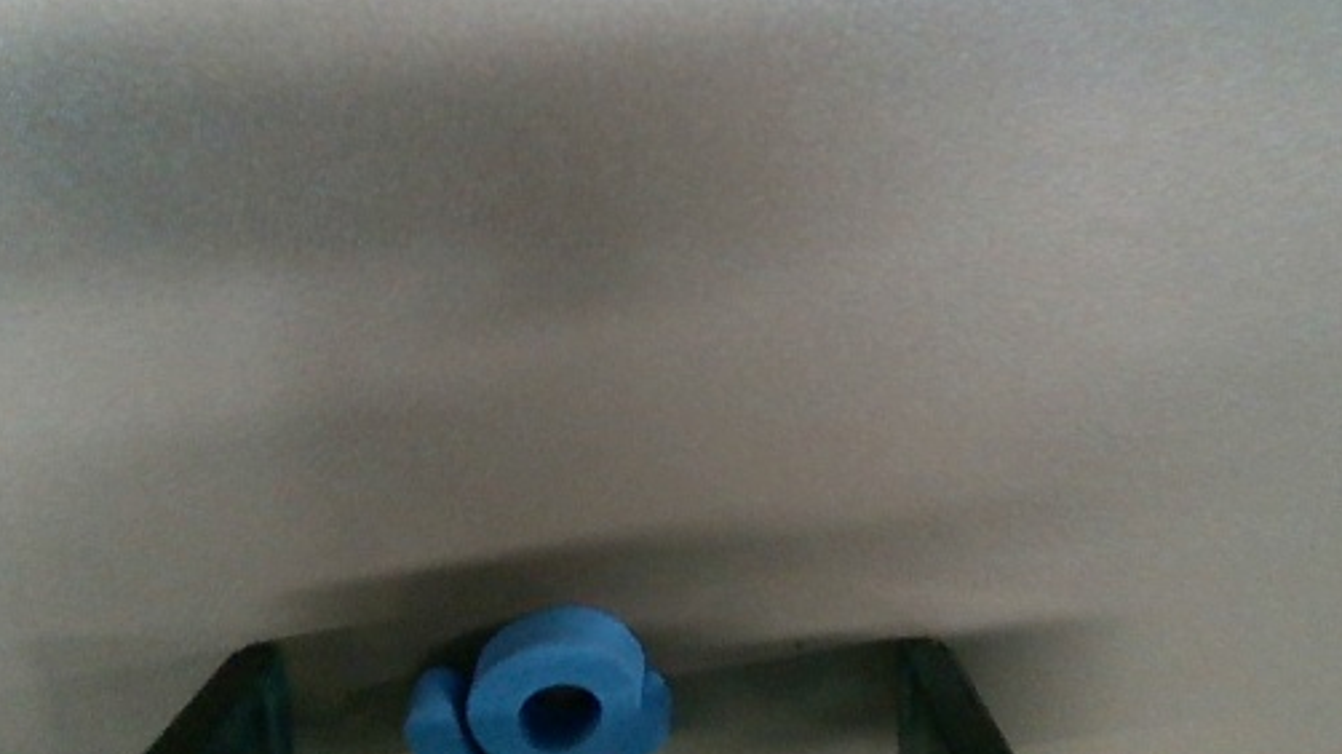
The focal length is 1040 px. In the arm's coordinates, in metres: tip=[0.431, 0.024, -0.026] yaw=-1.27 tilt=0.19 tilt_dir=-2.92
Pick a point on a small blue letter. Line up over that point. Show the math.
Small blue letter: at (538, 712)
Spot straight below the gripper: (595, 661)
Offset right in the image ≈ -0.006 m
Offset up in the image ≈ 0.008 m (measured in the arm's xy plane; from this camera angle, the point appears below the landing spot)
Image right, in the arm's axes = (cos(yaw), sin(yaw)) = (cos(-1.27), sin(-1.27)) = (0.296, -0.955)
Image up, in the arm's axes = (-sin(yaw), cos(yaw)) = (0.955, 0.296)
Move = offset right × image right + offset up × image up = -0.006 × (0.296, -0.955) + 0.008 × (0.955, 0.296) = (0.006, 0.008) m
New position = tip + move = (0.431, 0.024) + (0.006, 0.008) = (0.437, 0.032) m
Length of the move = √(0.006² + 0.008²) = 0.010 m
Lined up to begin with (within 0.02 m)? 0.010 < 0.02, so yes
